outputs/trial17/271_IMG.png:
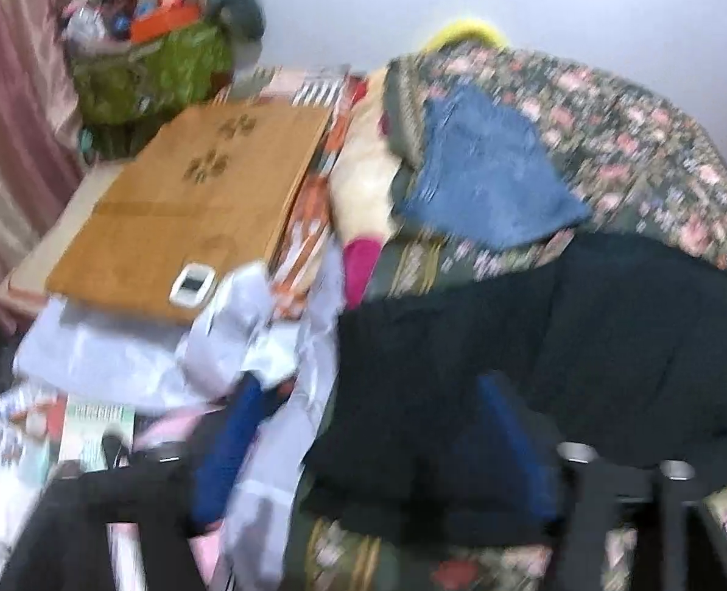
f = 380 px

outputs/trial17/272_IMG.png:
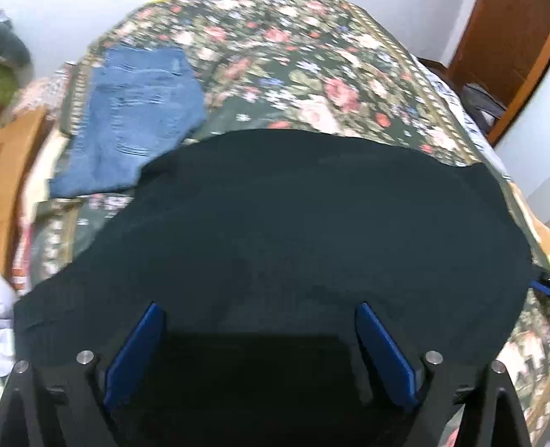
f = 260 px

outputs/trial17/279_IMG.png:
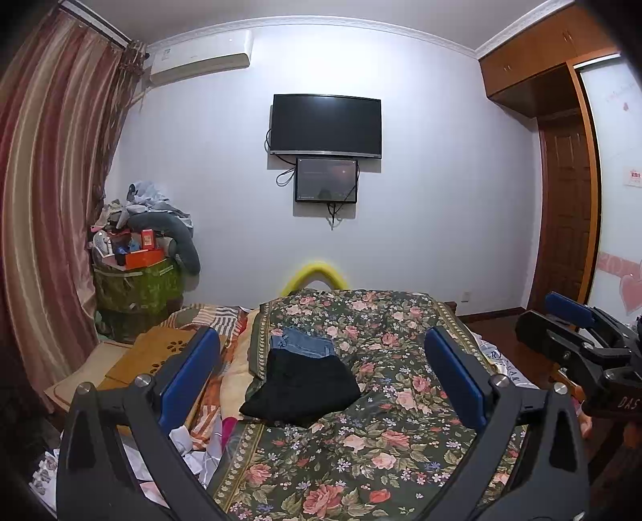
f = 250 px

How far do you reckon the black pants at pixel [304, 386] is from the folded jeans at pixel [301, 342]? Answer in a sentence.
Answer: The 3D distance between the black pants at pixel [304, 386] and the folded jeans at pixel [301, 342] comes to 8.4 inches.
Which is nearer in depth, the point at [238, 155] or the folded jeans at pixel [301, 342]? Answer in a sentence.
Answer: In this photo, of the point at [238, 155] and the folded jeans at pixel [301, 342], the one closer to the camera is the folded jeans at pixel [301, 342].
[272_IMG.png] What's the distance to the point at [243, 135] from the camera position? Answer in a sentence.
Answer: Relative to the camera, the point at [243, 135] sits at a depth of 7.5 inches.
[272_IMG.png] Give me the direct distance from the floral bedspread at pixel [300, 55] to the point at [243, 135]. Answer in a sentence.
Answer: The distance of the floral bedspread at pixel [300, 55] from the point at [243, 135] is about 8.1 inches.
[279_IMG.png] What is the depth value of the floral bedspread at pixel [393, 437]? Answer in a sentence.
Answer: Relative to the camera, the floral bedspread at pixel [393, 437] sits at a depth of 12.6 inches.
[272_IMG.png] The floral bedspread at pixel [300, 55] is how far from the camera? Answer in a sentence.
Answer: The floral bedspread at pixel [300, 55] has a depth from the camera of 11.8 inches.
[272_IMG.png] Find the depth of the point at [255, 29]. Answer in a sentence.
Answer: The z-distance from the camera to the point at [255, 29] is 17.7 inches.
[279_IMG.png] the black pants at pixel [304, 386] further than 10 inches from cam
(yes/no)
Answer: Yes
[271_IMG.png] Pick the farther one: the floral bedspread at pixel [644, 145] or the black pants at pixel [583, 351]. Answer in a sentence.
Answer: Looking at the floral bedspread at pixel [644, 145] and the black pants at pixel [583, 351], the one further back is the floral bedspread.
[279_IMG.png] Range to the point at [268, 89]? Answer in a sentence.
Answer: The camera sees the point at [268, 89] at a depth of 54.1 inches.
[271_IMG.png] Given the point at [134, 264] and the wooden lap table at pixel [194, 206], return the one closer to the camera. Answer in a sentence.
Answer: Between the point at [134, 264] and the wooden lap table at pixel [194, 206], the lens is nearest to the point at [134, 264].
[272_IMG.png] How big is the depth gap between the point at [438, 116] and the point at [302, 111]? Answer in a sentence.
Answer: The offset in depth of the point at [438, 116] relative to the point at [302, 111] is 5.4 inches.
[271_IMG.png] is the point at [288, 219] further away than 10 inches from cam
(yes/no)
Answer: Yes
